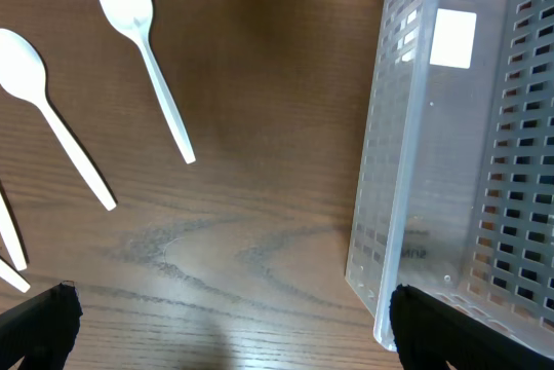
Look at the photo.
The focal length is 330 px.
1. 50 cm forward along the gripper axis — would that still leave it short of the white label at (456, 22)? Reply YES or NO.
NO.
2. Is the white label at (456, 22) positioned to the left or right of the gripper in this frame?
right
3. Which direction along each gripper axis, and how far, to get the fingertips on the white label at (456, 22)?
Right 18.5 cm, up 7.3 cm, forward 23.2 cm.
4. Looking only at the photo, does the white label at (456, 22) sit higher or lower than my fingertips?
Higher.
